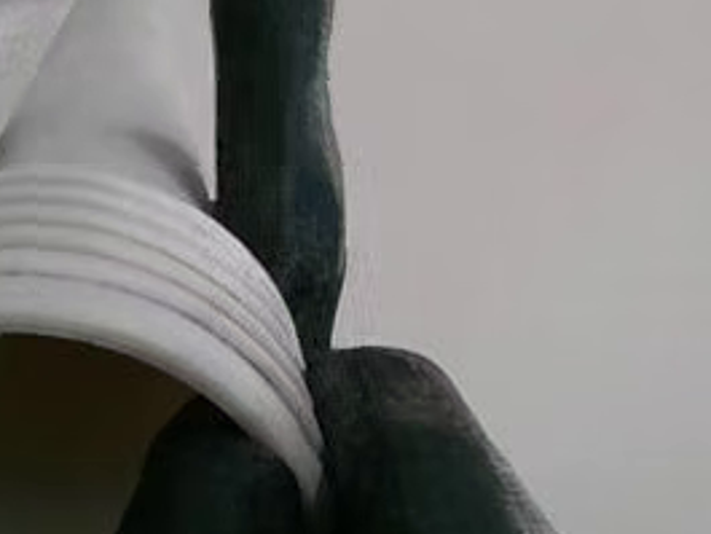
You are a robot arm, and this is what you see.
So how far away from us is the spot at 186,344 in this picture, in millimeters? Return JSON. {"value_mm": 73}
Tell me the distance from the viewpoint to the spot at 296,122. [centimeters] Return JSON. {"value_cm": 13}
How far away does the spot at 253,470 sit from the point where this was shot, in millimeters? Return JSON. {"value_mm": 69}
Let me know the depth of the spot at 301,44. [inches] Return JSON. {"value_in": 5}
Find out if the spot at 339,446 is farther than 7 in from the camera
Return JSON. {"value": false}
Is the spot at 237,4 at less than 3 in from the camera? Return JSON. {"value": false}
